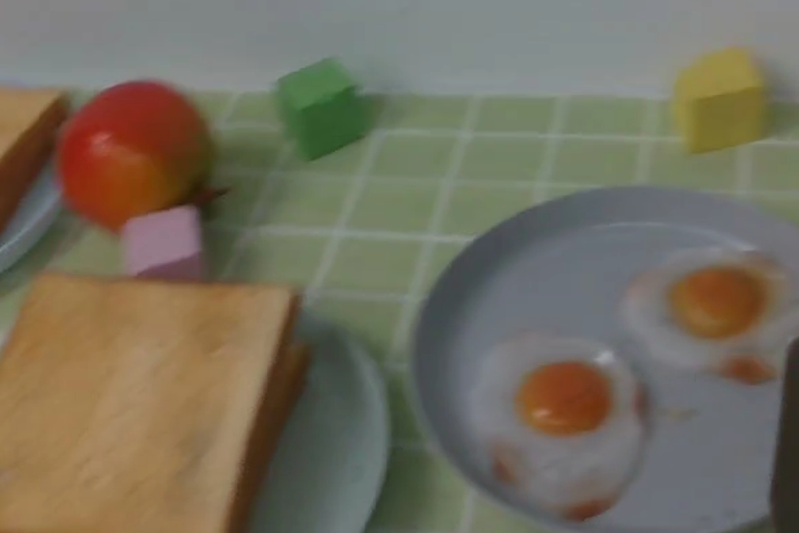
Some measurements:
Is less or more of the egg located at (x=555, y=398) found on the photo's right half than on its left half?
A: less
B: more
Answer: B: more
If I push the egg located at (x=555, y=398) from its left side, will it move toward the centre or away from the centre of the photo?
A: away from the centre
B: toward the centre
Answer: A: away from the centre
